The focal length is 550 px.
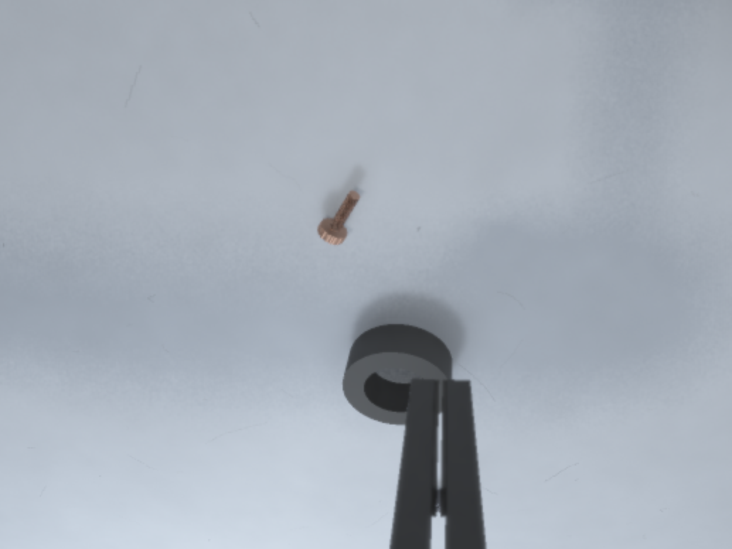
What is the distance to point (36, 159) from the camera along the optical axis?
0.24 m

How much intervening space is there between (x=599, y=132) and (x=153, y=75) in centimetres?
16.1

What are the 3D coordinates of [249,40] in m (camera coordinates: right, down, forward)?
(-0.038, -0.079, 0.192)

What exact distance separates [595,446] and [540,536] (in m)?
0.11

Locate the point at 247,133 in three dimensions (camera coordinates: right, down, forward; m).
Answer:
(-0.044, -0.053, 0.214)

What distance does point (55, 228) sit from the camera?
25.8cm

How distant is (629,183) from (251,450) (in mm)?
265

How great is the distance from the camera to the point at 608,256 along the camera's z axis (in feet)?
0.72

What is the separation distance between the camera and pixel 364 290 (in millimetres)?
252

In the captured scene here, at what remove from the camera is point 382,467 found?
13.25 inches

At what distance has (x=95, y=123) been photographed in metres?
0.22

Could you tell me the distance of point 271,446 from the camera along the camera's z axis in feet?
1.11

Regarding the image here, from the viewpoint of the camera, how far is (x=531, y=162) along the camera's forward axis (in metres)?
0.20
